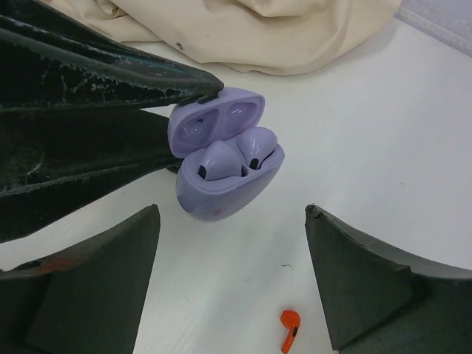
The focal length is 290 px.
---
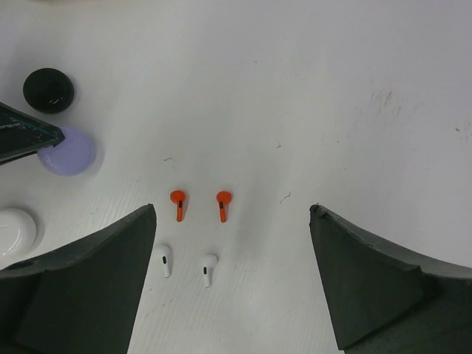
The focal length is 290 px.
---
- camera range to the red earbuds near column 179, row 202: 30 centimetres
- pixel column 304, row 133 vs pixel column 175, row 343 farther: Pixel column 304, row 133
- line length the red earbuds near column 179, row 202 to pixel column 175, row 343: 14 centimetres
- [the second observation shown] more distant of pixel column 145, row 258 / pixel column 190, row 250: Pixel column 190, row 250
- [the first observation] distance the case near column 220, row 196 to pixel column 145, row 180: 20 centimetres
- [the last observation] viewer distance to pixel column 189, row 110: 33 centimetres
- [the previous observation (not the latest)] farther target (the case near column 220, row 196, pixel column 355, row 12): Pixel column 355, row 12
